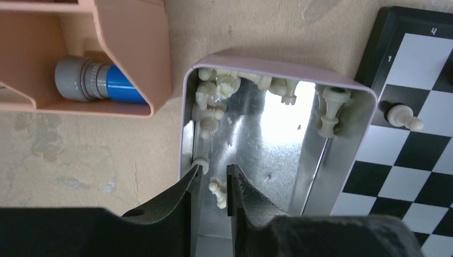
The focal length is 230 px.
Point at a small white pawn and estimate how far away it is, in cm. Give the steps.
Pixel: (214, 187)
Edges: (212, 182), (225, 207)
Size in the image = sqrt((225 - 212)^2 + (207 - 182)^2) = 28 px
Actual size: about 2.6 cm
Distance from the camera = focal length * actual size / size in the image = 230 * 2.6 / 28 = 21.4 cm
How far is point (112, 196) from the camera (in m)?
0.239
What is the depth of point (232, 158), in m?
0.208
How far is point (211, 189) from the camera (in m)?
0.212
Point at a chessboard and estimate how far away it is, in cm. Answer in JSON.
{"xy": [398, 186], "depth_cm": 19.3}
